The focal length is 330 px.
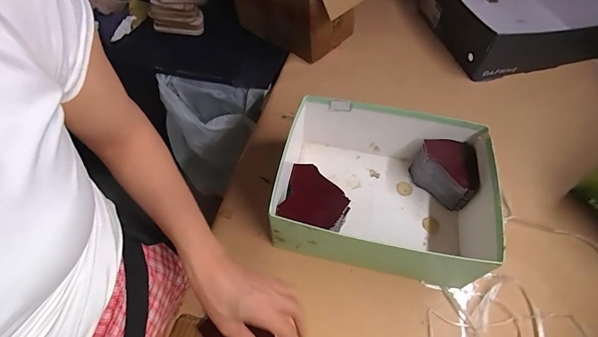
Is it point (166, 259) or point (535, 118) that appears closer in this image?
point (166, 259)

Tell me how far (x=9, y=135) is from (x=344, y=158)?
50.2cm

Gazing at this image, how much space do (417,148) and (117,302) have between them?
1.624ft

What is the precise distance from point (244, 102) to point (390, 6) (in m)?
0.51

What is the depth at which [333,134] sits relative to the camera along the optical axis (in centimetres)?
60.0

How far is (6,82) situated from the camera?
186 mm

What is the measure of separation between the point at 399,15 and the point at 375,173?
53.9 cm

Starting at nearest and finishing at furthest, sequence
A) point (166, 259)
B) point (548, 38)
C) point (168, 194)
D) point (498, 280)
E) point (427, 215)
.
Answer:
point (168, 194), point (166, 259), point (498, 280), point (427, 215), point (548, 38)

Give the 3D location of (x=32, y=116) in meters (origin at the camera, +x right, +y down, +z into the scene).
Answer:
(-0.166, -0.032, 0.204)

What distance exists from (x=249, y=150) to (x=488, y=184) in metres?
0.41

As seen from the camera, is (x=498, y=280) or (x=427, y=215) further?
(x=427, y=215)

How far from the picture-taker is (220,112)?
31.40 inches

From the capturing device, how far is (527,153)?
717 mm

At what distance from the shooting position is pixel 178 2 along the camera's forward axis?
818mm

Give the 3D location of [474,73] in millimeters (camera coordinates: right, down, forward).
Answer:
(396, -215, 738)

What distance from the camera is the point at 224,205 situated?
540mm

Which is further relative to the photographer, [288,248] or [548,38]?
[548,38]

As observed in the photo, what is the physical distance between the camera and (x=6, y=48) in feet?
0.60

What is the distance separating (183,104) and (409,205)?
557 mm

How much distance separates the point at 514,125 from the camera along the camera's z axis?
2.392 feet

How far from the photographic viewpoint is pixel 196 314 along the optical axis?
459mm

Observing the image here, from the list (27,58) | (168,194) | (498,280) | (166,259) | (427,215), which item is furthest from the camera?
(427,215)

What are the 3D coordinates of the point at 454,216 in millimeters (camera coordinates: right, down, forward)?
(260, 80, 548)
